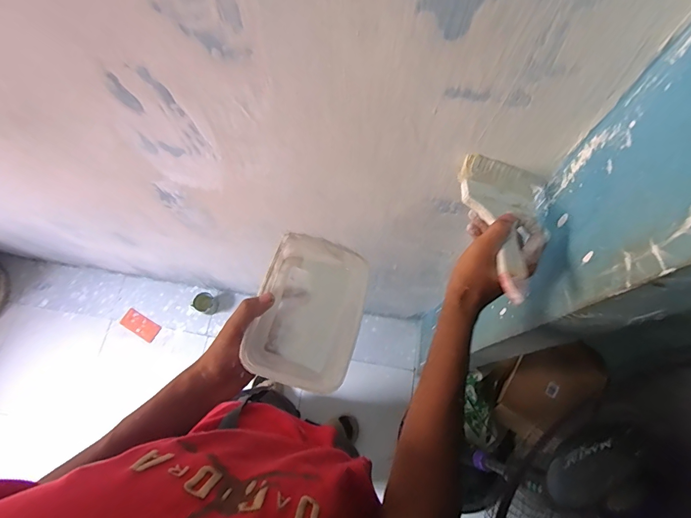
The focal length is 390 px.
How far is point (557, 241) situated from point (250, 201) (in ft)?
1.772

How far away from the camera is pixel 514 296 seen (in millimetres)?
384

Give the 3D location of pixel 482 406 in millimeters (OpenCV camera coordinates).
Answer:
(436, 468, 1228)

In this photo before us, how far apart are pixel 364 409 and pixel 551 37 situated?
4.341 ft

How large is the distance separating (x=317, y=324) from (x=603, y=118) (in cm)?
37.7

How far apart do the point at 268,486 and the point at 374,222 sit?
1.612ft

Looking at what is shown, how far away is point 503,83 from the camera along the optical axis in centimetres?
36.6

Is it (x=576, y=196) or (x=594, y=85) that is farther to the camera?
(x=576, y=196)

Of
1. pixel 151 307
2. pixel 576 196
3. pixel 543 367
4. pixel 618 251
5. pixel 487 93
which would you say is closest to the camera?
pixel 618 251

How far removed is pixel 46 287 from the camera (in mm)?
1598

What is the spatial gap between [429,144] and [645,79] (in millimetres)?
211

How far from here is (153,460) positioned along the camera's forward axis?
28.3 cm

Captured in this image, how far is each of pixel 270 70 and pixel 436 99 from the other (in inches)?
6.88

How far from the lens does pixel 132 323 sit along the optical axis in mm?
1493

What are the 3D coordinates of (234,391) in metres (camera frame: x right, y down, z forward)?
(-0.125, 0.149, 0.436)

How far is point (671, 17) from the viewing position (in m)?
0.287

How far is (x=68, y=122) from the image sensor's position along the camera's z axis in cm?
77.4

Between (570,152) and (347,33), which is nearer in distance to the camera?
(347,33)

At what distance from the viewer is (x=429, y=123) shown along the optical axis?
44.0 cm

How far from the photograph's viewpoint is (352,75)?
1.312 feet

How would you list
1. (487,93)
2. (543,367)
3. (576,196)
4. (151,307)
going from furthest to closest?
(151,307), (543,367), (576,196), (487,93)

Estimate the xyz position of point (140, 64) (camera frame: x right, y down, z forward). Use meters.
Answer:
(-0.226, -0.214, 0.425)

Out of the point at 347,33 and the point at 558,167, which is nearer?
the point at 347,33
